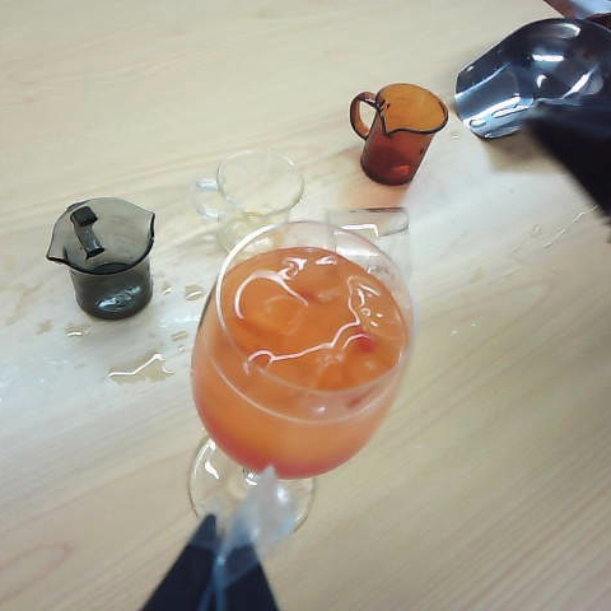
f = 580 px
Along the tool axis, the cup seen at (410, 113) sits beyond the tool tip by 42.7cm.
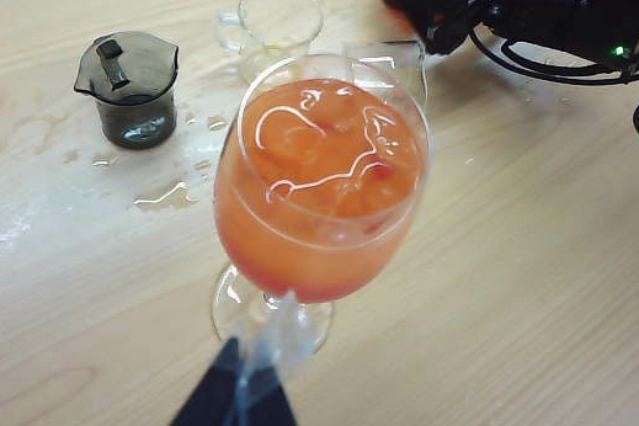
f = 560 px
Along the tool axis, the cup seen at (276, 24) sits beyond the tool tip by 39.6cm.
